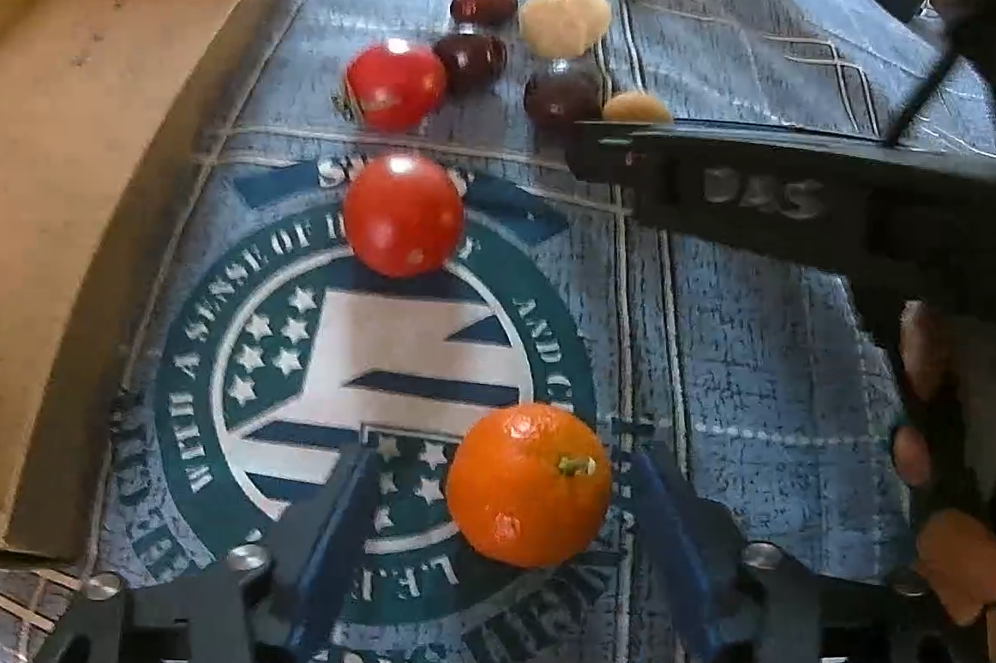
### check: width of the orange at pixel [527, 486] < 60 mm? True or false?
True.

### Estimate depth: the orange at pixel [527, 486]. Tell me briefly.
Seen from the camera, the orange at pixel [527, 486] lies at a depth of 100 mm.

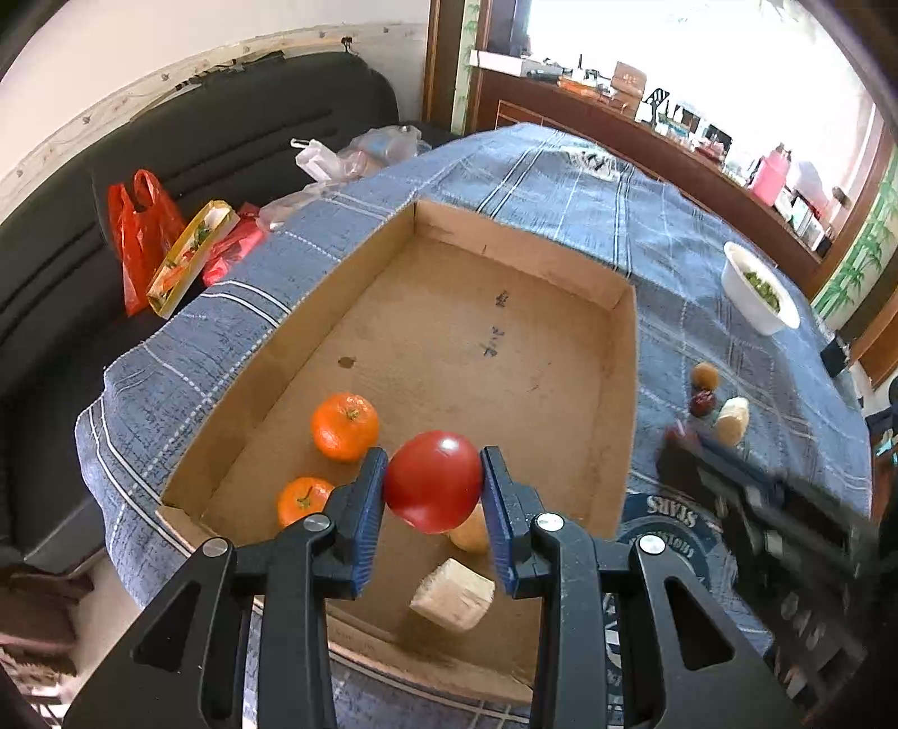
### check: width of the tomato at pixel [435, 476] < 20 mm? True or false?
False.

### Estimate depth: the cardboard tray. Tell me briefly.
Seen from the camera, the cardboard tray lies at a depth of 248 mm.

